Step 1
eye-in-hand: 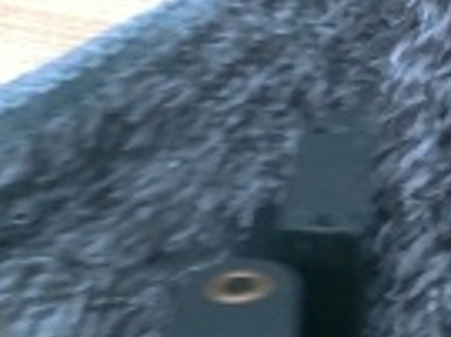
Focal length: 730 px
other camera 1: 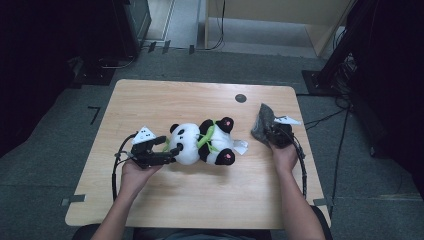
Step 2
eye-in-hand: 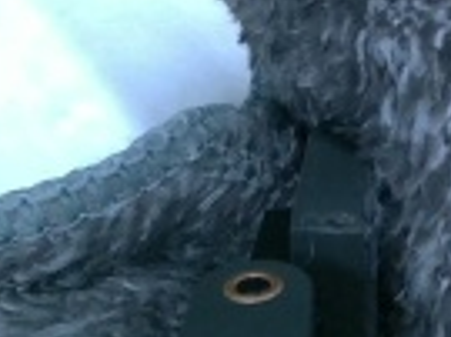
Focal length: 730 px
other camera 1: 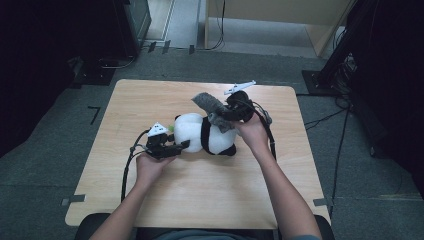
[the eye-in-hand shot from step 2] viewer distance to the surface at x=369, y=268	7.4 cm
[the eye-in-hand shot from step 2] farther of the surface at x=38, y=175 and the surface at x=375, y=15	the surface at x=38, y=175
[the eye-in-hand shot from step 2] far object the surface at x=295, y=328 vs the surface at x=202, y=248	the surface at x=202, y=248
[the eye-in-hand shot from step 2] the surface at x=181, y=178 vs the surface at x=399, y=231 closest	the surface at x=399, y=231
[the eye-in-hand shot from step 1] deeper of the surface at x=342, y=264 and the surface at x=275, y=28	the surface at x=275, y=28
